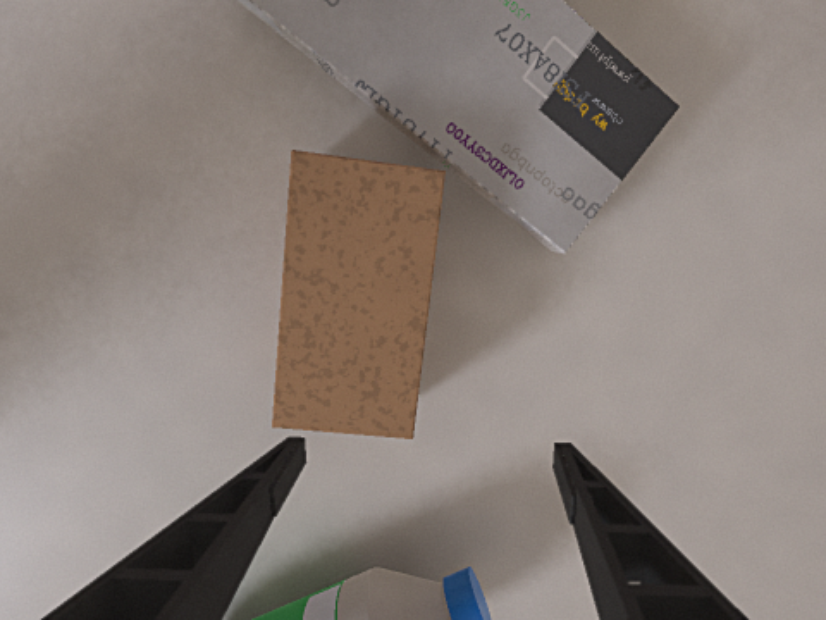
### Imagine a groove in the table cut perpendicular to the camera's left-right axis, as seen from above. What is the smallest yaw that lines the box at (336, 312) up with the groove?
~10°

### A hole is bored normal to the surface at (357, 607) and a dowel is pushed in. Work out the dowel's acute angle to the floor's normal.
~73°

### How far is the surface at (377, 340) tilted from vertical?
~90°

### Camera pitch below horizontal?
~80°

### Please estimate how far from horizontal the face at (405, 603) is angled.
~72°

